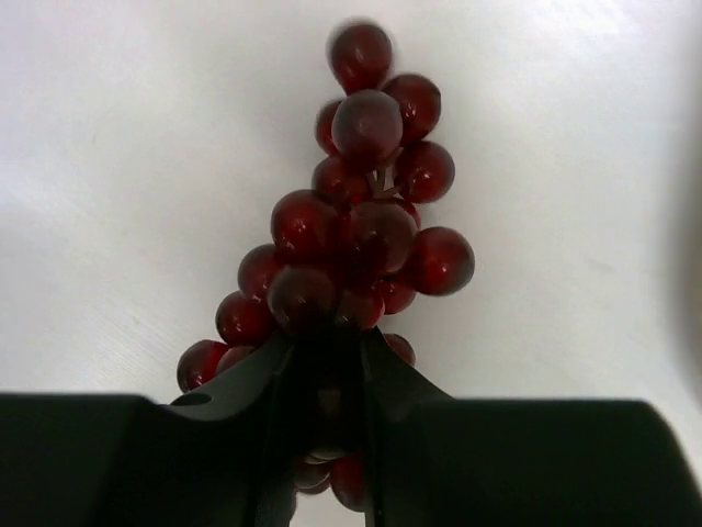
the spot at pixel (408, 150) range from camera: 5 inches
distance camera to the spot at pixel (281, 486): 4 inches
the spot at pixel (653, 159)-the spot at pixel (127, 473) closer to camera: the spot at pixel (127, 473)
